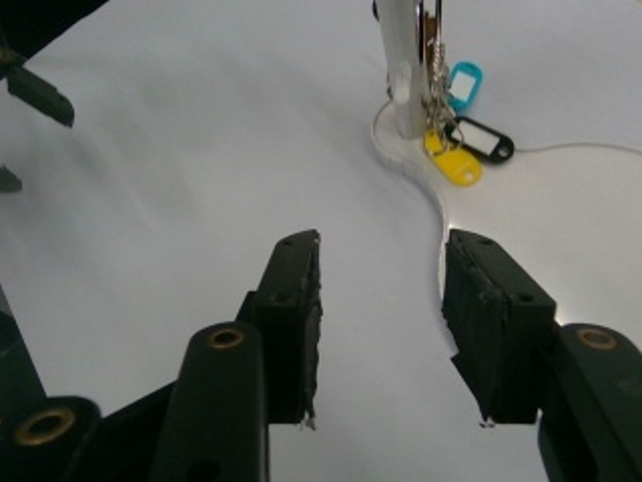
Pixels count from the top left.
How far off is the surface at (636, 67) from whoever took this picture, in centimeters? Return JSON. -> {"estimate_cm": 27.8}
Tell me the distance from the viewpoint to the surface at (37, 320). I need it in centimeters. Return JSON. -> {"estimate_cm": 34.6}
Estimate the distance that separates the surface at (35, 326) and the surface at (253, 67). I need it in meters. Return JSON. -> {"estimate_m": 0.267}
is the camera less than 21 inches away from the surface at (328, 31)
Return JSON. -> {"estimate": true}
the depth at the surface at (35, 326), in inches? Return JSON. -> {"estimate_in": 13.6}
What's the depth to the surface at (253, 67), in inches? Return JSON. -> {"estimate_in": 14.6}
